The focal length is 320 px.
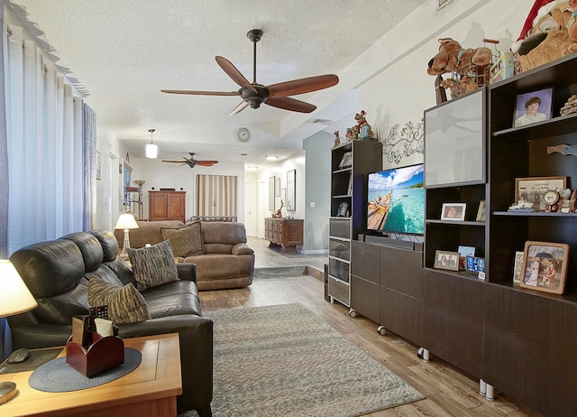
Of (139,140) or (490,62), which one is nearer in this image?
(490,62)

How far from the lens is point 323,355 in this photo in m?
2.59

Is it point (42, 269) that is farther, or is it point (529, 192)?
point (529, 192)

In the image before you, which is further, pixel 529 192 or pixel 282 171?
pixel 282 171

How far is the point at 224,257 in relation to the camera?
16.0 feet

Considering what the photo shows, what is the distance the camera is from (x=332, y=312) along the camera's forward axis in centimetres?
370

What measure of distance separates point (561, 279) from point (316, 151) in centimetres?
603

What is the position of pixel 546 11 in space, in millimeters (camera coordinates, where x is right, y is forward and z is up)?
(1421, 1785, 1084)

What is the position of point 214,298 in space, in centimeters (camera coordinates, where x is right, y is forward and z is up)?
(-101, 439, -121)

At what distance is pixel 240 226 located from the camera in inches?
218

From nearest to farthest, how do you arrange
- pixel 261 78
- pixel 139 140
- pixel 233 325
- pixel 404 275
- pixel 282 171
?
1. pixel 404 275
2. pixel 233 325
3. pixel 261 78
4. pixel 139 140
5. pixel 282 171

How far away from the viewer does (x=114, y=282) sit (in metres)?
2.56

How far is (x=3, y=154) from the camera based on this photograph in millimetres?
1829

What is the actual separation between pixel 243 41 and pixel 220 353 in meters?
2.90

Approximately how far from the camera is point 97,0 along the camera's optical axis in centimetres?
249

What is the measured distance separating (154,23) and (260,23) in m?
0.92

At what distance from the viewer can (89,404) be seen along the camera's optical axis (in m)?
1.10

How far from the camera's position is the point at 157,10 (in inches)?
105

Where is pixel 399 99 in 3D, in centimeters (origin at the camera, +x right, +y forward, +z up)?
(114, 331, 111)

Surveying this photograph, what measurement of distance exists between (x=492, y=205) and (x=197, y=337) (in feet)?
6.10

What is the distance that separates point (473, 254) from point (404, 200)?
80 cm

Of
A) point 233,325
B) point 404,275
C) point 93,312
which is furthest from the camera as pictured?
point 233,325

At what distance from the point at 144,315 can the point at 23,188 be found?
1442 mm
